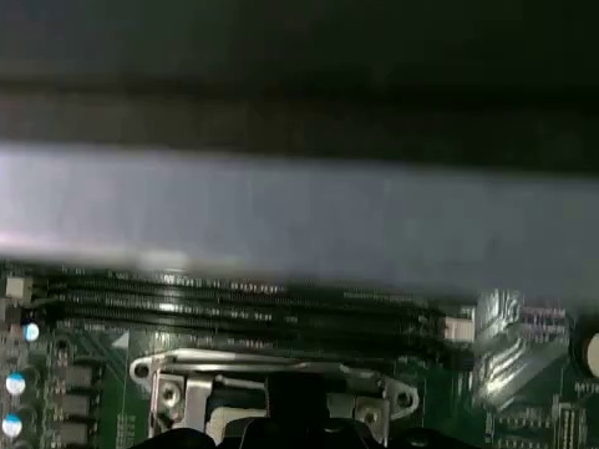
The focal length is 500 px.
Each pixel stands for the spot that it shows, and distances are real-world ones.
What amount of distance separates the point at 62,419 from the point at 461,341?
145 millimetres

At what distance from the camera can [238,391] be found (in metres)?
0.175

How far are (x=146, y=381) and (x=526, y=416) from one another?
134mm

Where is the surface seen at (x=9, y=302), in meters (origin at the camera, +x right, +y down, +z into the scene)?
(-0.102, 0.028, 0.166)

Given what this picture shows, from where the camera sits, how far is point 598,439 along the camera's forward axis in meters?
0.176

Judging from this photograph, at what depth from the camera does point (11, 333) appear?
18.1 cm

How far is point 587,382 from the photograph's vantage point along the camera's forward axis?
0.176 m

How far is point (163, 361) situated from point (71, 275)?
0.153ft

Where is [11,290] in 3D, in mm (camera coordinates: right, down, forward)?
(-100, 23, 164)

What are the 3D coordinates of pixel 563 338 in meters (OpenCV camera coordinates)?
(0.090, 0.039, 0.177)

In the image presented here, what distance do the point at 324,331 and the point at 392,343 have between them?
24 millimetres

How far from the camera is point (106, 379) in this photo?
0.594 feet

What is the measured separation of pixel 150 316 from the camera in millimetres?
180

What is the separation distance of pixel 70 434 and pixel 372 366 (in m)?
0.112

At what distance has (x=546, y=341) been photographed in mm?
177

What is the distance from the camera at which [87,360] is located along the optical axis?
181 millimetres

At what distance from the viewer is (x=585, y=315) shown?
0.579ft

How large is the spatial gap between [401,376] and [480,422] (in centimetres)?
3.1
